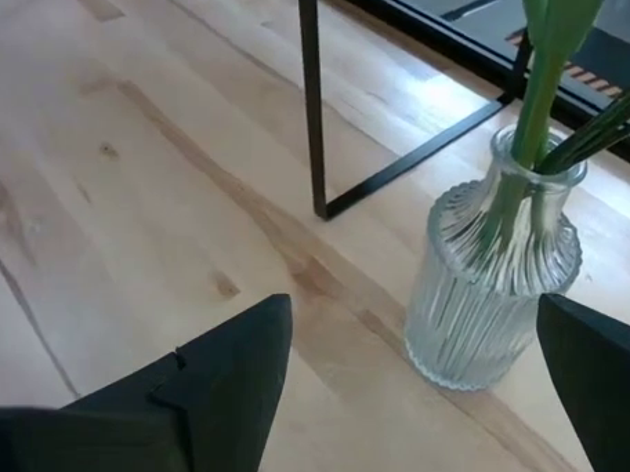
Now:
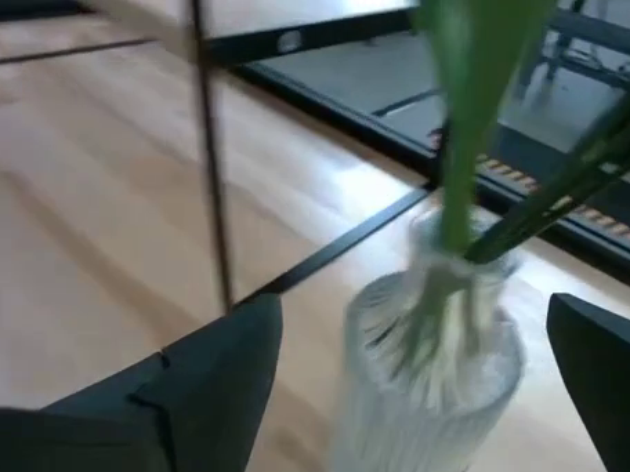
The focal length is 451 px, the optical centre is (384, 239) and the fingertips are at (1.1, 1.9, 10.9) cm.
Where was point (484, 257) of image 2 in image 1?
[554, 169]
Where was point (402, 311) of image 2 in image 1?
[479, 212]
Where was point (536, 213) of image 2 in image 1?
[611, 126]
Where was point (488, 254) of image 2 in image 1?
[557, 166]
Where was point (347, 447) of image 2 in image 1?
[424, 320]
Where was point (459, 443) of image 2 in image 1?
[521, 322]
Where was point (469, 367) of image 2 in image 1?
[534, 261]
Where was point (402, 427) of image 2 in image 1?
[473, 306]
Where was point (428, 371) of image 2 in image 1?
[499, 262]
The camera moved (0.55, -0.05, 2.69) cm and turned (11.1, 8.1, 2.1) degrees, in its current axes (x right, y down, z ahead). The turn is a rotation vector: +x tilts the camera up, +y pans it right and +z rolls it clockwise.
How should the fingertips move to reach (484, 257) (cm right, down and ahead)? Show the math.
Same point in image 1: (554, 169)
Lens distortion: small
Corrected for the turn = (554, 169) rotated by (-11.1, -8.1, -2.1) degrees = (482, 253)
Disparity in y = 253 - 257 = -4 px, too small to triangulate
Estimated depth: about 11.2 cm
Right of the camera = (x - centre x) * depth / focal length = (484 - 384) * 11.2 / 451 = 2.5 cm
Down from the camera = (y - centre y) * depth / focal length = (257 - 239) * 11.2 / 451 = 0.4 cm
From the fingertips = (right, down, depth) - fingertips = (2.5, 0.4, 11.2) - (1.1, 1.9, 10.9) = (1.4, -1.5, 0.3) cm
Between the fingers? maybe
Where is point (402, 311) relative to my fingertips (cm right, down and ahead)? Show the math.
Same point in image 1: (479, 212)
Lens distortion: small
Corrected for the turn = (479, 212) rotated by (-11.1, -8.1, -2.1) degrees = (415, 297)
Disparity in y = 297 - 311 = -14 px
Pixels from centre = 297 - 239 = 58 px
Depth = (focal length * move down - pixels from centre * move ahead) / disparity = (451 * (-0.05) - 58 * 2.69) / (-14) = (-22.55 - 156.02) / (-14) = -178.57 / (-14) = 12.8 cm
Right of the camera = (x - centre x) * depth / focal length = (402 - 384) * 12.8 / 451 = 0.5 cm
Down from the camera = (y - centre y) * depth / focal length = (311 - 239) * 12.8 / 451 = 2.0 cm
From the fingertips = (right, down, depth) - fingertips = (0.5, 2.0, 12.8) - (1.1, 1.9, 10.9) = (-0.6, 0.1, 1.9) cm
Between the fingers? no
